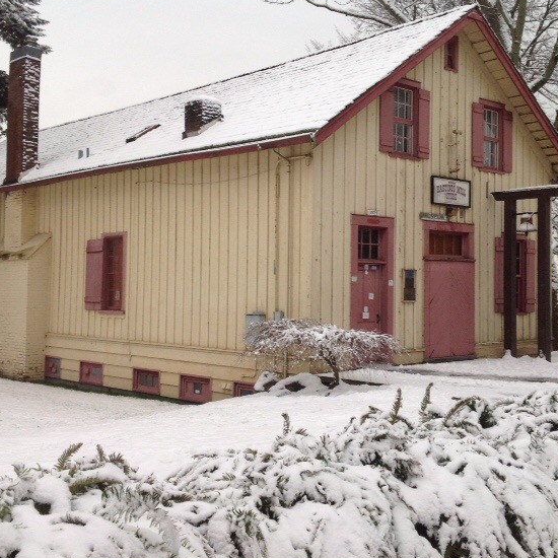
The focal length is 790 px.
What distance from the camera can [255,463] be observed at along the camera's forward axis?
14.1 feet

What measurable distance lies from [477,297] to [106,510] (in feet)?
43.6

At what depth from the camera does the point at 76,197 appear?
1817cm

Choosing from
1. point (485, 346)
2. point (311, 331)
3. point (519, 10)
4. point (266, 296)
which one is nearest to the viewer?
point (311, 331)

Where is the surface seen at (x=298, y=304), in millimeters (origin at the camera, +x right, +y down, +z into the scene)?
(315, 410, 12627)

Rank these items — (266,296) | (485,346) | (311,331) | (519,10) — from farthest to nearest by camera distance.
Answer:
1. (519,10)
2. (485,346)
3. (266,296)
4. (311,331)

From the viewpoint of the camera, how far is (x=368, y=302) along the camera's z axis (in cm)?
1361

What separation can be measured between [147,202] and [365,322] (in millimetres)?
5300

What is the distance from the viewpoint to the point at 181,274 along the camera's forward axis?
1502 centimetres

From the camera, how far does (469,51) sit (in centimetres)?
1583

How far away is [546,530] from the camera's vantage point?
4.56 meters

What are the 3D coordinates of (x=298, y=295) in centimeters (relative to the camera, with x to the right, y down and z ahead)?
(32, 27, 1265)

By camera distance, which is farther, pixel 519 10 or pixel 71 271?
pixel 519 10

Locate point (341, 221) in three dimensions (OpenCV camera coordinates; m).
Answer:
(1.03, -0.95, 13.07)

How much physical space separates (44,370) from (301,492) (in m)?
15.8

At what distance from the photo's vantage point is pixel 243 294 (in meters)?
13.6

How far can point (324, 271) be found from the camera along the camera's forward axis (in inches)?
503

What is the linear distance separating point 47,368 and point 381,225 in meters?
9.29

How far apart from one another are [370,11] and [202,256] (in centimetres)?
1502

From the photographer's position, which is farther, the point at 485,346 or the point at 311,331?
the point at 485,346

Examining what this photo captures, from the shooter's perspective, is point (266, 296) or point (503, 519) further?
point (266, 296)

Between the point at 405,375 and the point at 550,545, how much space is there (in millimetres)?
7762

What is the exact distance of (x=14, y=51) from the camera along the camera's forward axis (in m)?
20.3
